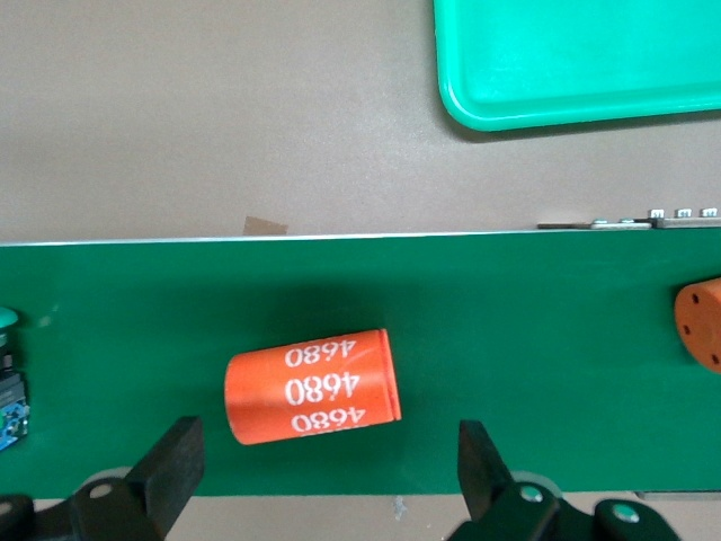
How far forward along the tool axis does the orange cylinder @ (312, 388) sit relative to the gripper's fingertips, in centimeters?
4cm
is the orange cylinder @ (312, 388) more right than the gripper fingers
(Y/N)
N
